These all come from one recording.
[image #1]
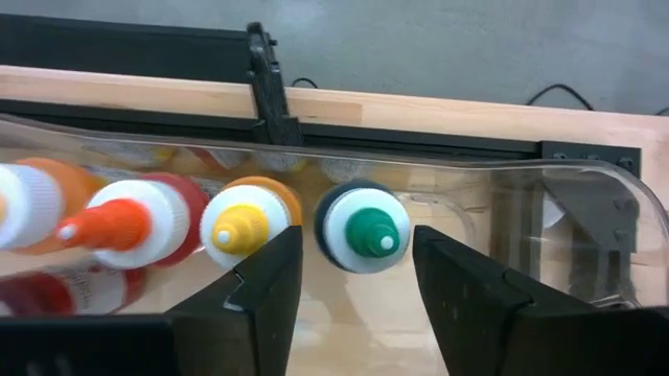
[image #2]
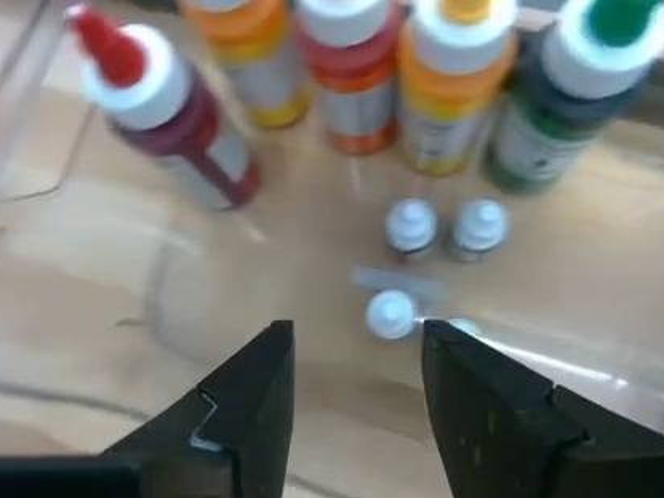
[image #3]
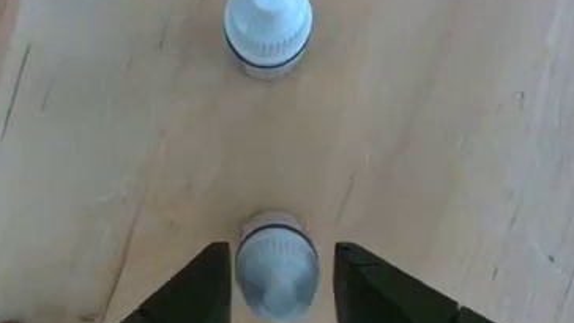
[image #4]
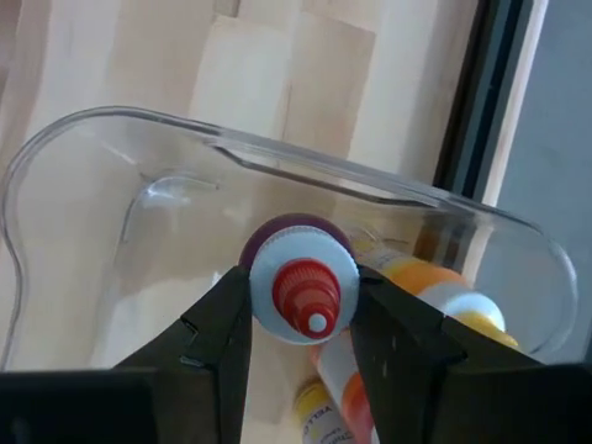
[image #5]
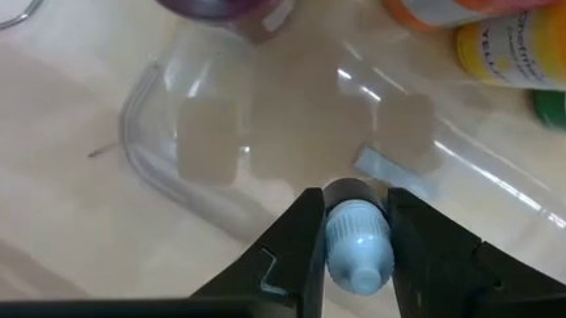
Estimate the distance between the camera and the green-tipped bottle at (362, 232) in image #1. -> The camera is separated from the green-tipped bottle at (362, 232) in image #1 by 97 millimetres.
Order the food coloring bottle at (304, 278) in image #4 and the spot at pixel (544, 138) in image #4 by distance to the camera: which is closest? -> Between the food coloring bottle at (304, 278) in image #4 and the spot at pixel (544, 138) in image #4, the one closer to the camera is the food coloring bottle at (304, 278) in image #4.
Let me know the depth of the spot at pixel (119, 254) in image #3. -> The camera depth at the spot at pixel (119, 254) in image #3 is 134 millimetres.
